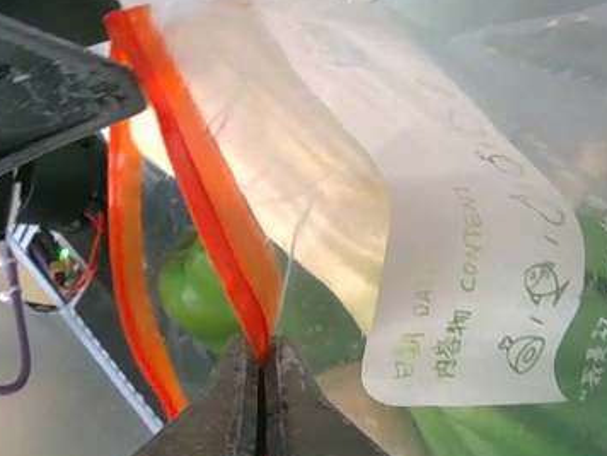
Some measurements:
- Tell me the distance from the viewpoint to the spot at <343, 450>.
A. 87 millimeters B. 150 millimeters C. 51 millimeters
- A.
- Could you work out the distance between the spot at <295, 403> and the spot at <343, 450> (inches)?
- 0.7 inches
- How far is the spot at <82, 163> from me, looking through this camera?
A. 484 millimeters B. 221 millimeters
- A.
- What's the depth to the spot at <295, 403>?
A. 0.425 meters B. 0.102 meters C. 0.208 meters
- B.
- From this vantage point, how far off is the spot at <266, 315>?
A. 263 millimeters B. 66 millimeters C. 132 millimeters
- C.
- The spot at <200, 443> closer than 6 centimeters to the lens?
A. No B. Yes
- A.
